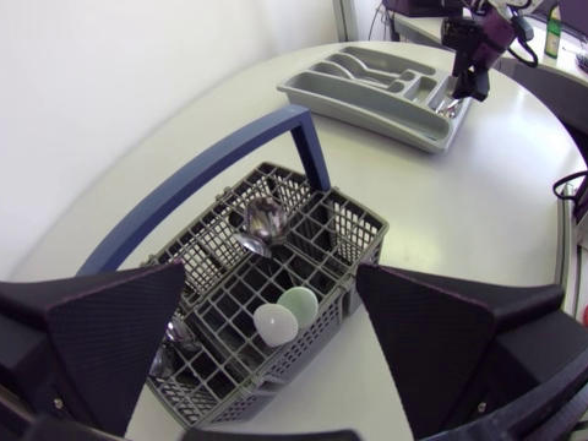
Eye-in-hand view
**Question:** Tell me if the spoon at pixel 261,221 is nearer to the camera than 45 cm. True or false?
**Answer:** true

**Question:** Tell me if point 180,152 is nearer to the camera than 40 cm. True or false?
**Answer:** false

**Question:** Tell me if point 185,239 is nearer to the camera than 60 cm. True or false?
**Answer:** true

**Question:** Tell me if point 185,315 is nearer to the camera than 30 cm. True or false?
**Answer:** true

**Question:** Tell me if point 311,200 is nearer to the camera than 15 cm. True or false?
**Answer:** false

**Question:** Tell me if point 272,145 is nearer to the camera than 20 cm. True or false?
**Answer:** false

